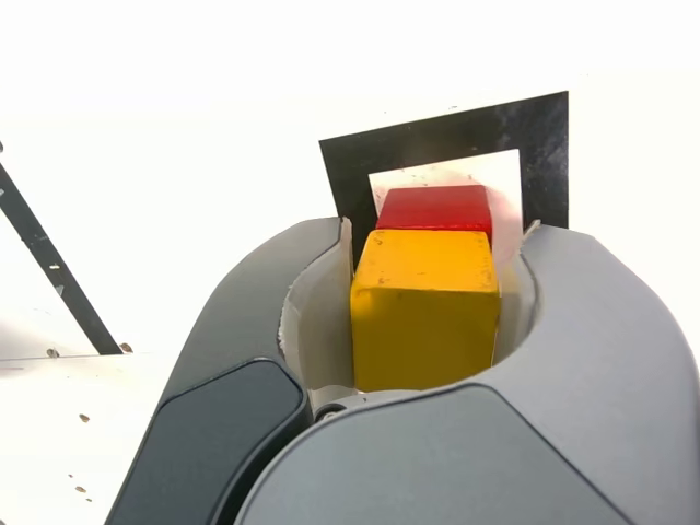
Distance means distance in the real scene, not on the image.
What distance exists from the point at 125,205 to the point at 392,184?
138 mm

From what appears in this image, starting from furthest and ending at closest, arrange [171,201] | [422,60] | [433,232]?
[171,201]
[422,60]
[433,232]

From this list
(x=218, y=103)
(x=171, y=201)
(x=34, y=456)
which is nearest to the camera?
(x=218, y=103)

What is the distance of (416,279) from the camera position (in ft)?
0.377

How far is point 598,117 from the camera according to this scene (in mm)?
156

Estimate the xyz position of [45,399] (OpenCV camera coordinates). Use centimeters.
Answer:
(-23.3, 10.6, 32.7)

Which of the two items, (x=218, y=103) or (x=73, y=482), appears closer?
(x=218, y=103)

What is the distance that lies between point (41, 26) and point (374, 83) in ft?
0.477

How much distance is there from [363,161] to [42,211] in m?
0.182

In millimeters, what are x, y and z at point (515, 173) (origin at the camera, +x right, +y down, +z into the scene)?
(68, -36, 172)

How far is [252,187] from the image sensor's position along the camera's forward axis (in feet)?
0.653

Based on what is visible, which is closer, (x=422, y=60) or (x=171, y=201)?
(x=422, y=60)

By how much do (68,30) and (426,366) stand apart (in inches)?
7.84

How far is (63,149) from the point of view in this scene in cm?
20.9

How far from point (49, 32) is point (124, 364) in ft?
0.651

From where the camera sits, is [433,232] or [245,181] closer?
[433,232]

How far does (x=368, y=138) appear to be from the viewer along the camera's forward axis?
0.177 m

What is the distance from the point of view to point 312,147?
7.23 inches

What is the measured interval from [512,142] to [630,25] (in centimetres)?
5.1

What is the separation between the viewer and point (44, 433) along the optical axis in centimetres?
35.4

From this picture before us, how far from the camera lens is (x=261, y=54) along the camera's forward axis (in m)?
0.169

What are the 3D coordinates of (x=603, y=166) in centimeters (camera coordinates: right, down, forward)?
(9.9, -3.7, 16.4)

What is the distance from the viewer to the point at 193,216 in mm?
214
